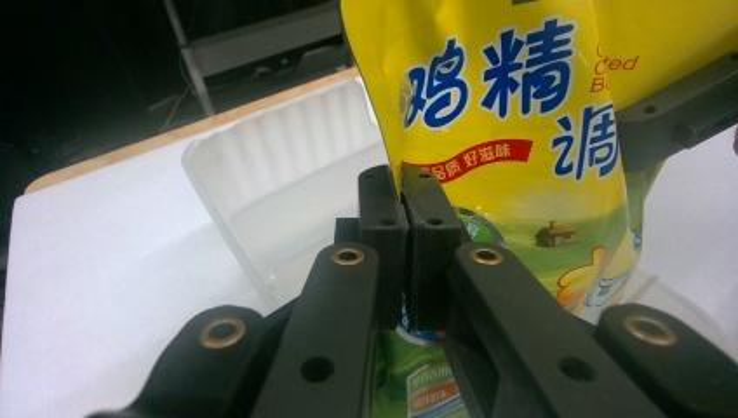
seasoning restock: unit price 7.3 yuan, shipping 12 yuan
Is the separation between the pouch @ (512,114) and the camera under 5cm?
no
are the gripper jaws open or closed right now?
The jaws are closed, or very nearly so, with the fingertips together.
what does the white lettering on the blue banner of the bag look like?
The banner is red, not blue; the lettering is small Chinese characters.
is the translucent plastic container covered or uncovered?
It's uncovered, with no lid on its top.
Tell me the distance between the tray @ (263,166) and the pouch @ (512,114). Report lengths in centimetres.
17.3cm
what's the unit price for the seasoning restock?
7.3 yuan
